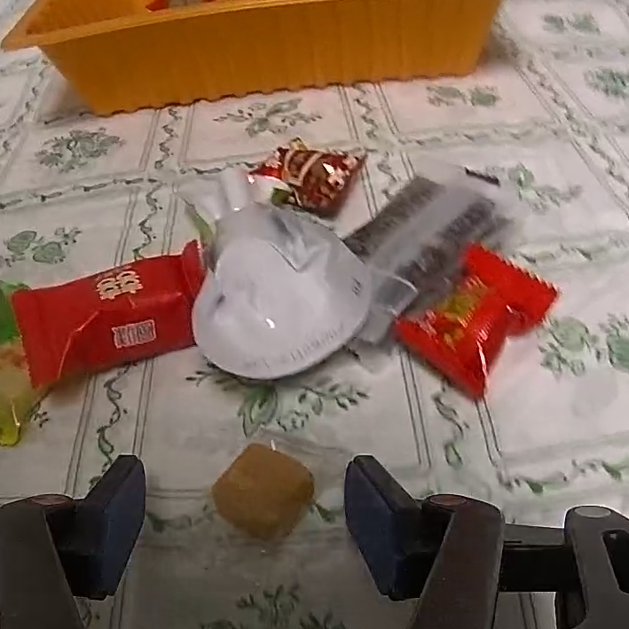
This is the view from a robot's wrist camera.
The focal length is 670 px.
**need width of the small brown cube candy seen at column 265, row 489
I need it in millimeters.**
23 millimetres.

**farther from camera: the orange tray seen at column 290, row 54 or the white pouch seen at column 277, row 302?**
The orange tray.

**The small brown cube candy seen at column 265, row 489 to the small red packet seen at column 476, row 316, how far? I need it in millimeters.**
78 millimetres.

**Give me the range from the camera to the small brown cube candy seen at column 265, row 489. I need it in millimeters.**
165 millimetres.

**How far do you reckon the orange tray seen at column 290, row 54 is from the white pouch seen at column 277, row 302? I need it in millimeters.**
183 millimetres.

